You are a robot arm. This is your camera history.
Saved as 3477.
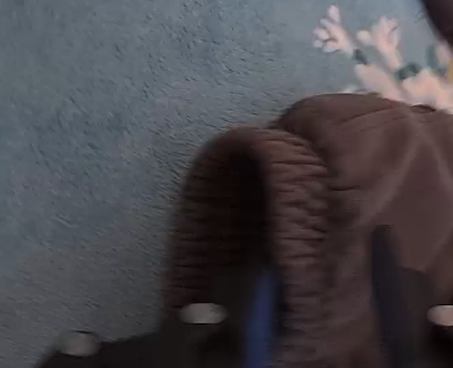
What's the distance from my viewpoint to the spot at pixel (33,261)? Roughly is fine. 12cm.
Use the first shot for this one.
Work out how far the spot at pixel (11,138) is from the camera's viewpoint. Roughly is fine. 12cm.
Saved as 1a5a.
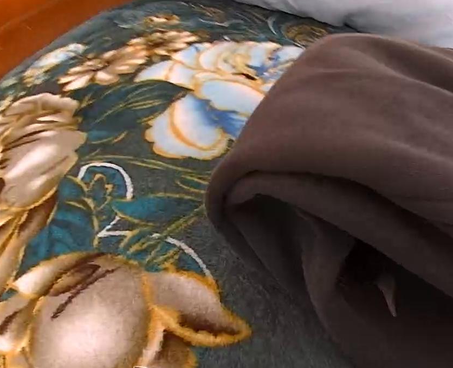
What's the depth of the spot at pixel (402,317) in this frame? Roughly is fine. 11cm.
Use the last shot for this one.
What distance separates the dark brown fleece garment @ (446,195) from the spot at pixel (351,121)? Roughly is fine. 3cm.
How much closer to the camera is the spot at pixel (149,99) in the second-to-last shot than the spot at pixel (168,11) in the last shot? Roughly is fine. 31cm.
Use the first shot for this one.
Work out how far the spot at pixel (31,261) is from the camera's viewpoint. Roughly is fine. 12cm.
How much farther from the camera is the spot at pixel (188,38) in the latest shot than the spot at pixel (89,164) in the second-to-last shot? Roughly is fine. 23cm.
